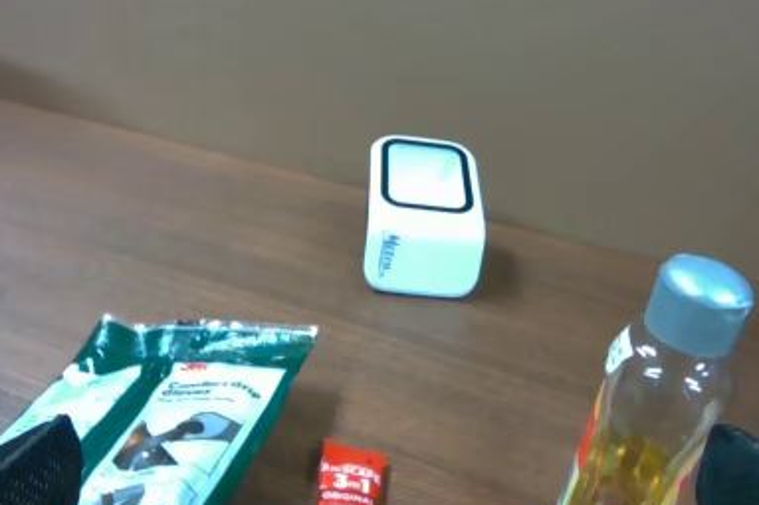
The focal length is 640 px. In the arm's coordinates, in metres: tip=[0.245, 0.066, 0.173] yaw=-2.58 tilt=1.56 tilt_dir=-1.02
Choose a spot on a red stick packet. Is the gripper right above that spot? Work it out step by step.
Red stick packet: at (349, 476)
Spot straight below the gripper: below the image
Offset right in the image ≈ 0.005 m
Offset up in the image ≈ 0.156 m
Image right, in the arm's axes = (cos(yaw), sin(yaw)) = (cos(-2.58), sin(-2.58)) = (-0.846, -0.533)
Image up, in the arm's axes = (-sin(yaw), cos(yaw)) = (0.533, -0.846)
Move = offset right * image right + offset up * image up = 0.005 * (-0.846, -0.533) + 0.156 * (0.533, -0.846) = (0.079, -0.135) m
Target = tip + move = (0.245, 0.066) + (0.079, -0.135) = (0.324, -0.069) m
Distance to move = sqrt(0.079^2 + (-0.135)^2) = 0.156 m
Lined up (within 0.02 m)? 0.156 >= 0.02, so no
